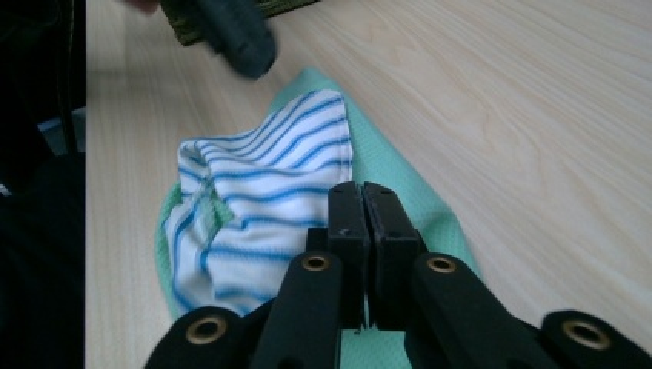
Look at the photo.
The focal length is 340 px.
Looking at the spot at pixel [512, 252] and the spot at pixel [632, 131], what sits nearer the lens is the spot at pixel [512, 252].
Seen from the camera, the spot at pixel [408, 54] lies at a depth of 25.7 cm.
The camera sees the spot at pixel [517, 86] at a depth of 22.0 cm.
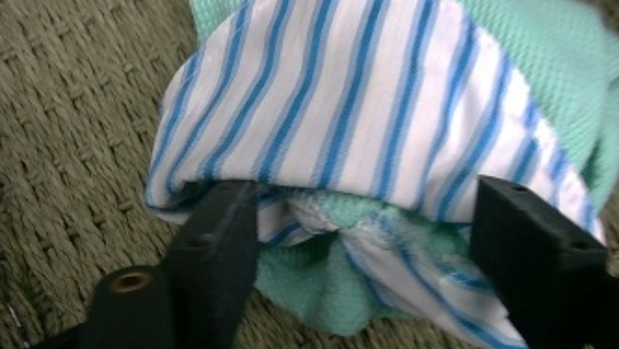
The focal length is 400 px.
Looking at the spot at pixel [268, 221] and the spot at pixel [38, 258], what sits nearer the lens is the spot at pixel [268, 221].
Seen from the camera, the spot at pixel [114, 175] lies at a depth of 15.5 cm.
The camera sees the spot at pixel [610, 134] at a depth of 12.6 cm.
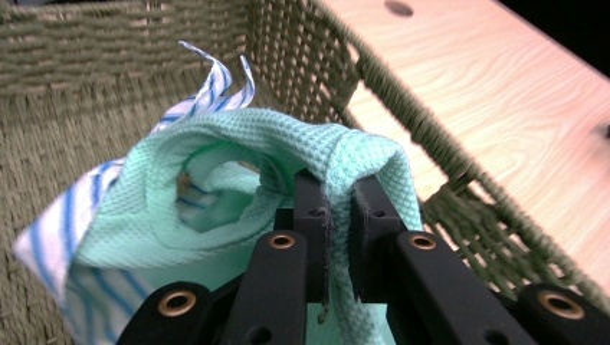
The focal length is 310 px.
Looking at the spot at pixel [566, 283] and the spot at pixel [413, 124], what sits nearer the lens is the spot at pixel [566, 283].
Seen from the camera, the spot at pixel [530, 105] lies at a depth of 41.2 cm.
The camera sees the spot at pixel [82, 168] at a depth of 22.2 cm.
